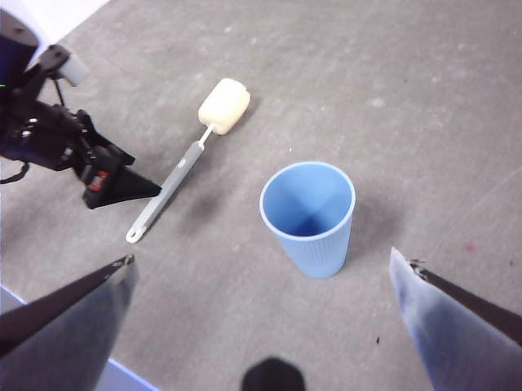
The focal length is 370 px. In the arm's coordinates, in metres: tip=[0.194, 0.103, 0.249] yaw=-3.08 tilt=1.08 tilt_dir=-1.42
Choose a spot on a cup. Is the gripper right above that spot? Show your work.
Cup: at (307, 201)
Where the gripper would land: below the image
Offset right in the image ≈ 0.012 m
Offset up in the image ≈ 0.162 m
Image right, in the arm's axes = (cos(yaw), sin(yaw)) = (cos(-3.08), sin(-3.08)) = (-0.998, -0.062)
Image up, in the arm's axes = (-sin(yaw), cos(yaw)) = (0.062, -0.998)
Move = offset right × image right + offset up × image up = 0.012 × (-0.998, -0.062) + 0.162 × (0.062, -0.998) = (-0.002, -0.162) m
Goal = tip + move = (0.194, 0.103) + (-0.002, -0.162) = (0.192, -0.059) m
Length of the move = √((-0.002)² + (-0.162)²) = 0.162 m
Lined up (within 0.02 m)? 0.162 ≥ 0.02, so no
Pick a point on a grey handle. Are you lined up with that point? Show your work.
Grey handle: at (143, 221)
Where the gripper would land: below the image
Offset right in the image ≈ -0.196 m
Offset up in the image ≈ 0.205 m
Image right, in the arm's axes = (cos(yaw), sin(yaw)) = (cos(-3.08), sin(-3.08)) = (-0.998, -0.062)
Image up, in the arm's axes = (-sin(yaw), cos(yaw)) = (0.062, -0.998)
Move = offset right × image right + offset up × image up = -0.196 × (-0.998, -0.062) + 0.205 × (0.062, -0.998) = (0.208, -0.192) m
Goal = tip + move = (0.194, 0.103) + (0.208, -0.192) = (0.402, -0.089) m
Length of the move = √(0.208² + (-0.192)²) = 0.283 m
Lined up (within 0.02 m)? 0.283 ≥ 0.02, so no
